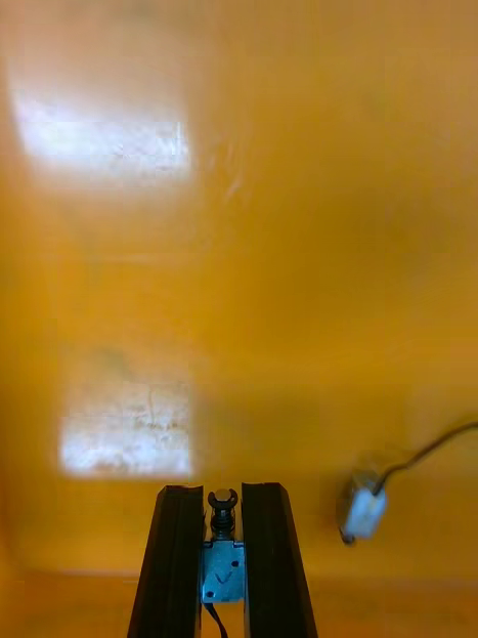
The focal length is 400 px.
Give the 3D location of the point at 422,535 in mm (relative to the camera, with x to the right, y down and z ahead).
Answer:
(72, 85, 162)

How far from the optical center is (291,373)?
0.450 feet

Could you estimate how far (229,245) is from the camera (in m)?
0.12

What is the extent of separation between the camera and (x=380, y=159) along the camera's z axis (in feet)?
0.37

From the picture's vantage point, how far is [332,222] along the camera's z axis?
12.0 cm

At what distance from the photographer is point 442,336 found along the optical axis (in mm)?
133

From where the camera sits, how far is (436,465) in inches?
5.92

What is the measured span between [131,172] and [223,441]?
0.10 m

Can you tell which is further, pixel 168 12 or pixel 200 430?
pixel 200 430

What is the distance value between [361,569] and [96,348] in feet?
0.46

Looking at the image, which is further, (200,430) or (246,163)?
(200,430)

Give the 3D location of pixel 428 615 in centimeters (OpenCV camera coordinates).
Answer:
(7.4, 11.7, 16.2)

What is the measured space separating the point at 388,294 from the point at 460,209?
3.2cm

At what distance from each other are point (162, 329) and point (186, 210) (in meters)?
0.04

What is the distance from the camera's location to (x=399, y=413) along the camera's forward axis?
143mm

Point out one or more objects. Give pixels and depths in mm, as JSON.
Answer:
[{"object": "pale plug", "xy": [362, 508], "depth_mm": 145}]

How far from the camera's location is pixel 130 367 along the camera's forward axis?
0.446ft

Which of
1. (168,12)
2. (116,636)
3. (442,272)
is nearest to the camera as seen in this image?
(168,12)
